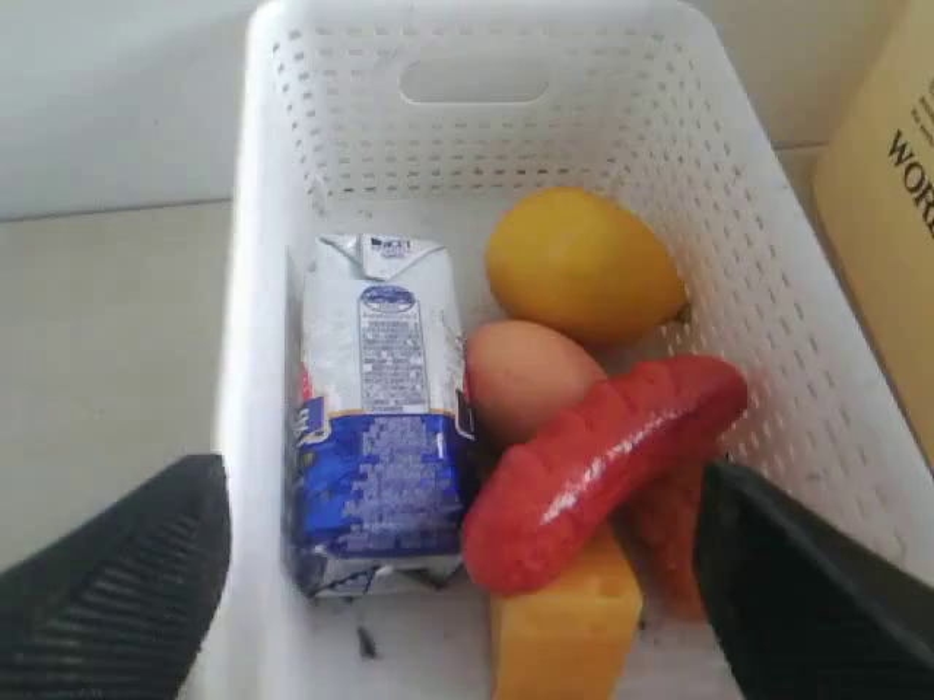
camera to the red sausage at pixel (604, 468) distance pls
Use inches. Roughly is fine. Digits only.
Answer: 7
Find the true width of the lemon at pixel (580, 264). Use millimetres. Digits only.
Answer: 68
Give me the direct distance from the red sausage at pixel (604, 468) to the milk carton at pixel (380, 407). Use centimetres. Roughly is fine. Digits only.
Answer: 6
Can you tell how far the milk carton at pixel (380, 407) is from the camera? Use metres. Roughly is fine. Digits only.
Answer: 0.19
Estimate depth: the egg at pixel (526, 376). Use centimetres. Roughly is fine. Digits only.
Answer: 21
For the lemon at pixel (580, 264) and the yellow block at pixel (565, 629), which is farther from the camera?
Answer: lemon
